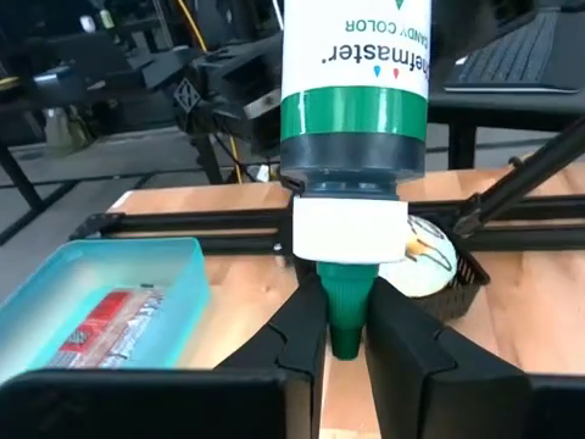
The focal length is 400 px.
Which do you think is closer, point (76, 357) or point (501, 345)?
point (501, 345)

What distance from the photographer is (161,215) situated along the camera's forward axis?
1.900 feet

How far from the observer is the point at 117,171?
2.996 meters

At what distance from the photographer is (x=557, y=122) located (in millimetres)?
542

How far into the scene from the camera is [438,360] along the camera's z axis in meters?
0.061

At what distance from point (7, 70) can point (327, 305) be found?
4.317m

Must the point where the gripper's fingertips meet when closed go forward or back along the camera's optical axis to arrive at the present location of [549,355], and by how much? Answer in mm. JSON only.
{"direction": "forward", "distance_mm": 203}

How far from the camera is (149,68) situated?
1860mm

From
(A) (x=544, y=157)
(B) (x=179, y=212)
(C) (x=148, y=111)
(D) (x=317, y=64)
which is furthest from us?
(C) (x=148, y=111)

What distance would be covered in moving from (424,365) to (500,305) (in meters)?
0.352

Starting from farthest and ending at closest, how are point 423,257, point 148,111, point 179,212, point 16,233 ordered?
point 148,111
point 16,233
point 179,212
point 423,257

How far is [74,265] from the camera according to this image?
18.85 inches

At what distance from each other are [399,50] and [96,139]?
406.7cm

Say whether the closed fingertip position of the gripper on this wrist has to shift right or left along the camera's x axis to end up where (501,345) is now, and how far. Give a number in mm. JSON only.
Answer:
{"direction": "right", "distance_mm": 165}

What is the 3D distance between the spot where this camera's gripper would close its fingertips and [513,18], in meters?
0.220

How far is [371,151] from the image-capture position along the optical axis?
0.269 feet

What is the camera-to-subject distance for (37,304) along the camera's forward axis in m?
0.436

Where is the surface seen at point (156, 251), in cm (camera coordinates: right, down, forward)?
(-15.2, 3.6, 44.6)

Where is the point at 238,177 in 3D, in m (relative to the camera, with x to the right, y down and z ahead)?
(-0.320, -0.248, 2.349)

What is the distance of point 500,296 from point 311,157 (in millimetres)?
355

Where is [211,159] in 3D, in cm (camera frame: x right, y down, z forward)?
(-43.9, -32.7, 215.7)

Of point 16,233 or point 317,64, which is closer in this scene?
point 317,64

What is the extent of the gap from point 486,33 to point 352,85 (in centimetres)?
18.4

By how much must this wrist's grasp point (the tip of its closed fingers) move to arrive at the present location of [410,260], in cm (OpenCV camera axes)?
(8.2, 1.3, 20.6)

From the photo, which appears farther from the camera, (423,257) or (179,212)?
(179,212)

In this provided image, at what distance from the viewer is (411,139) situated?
0.278 feet

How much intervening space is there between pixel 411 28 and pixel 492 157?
7.451 ft
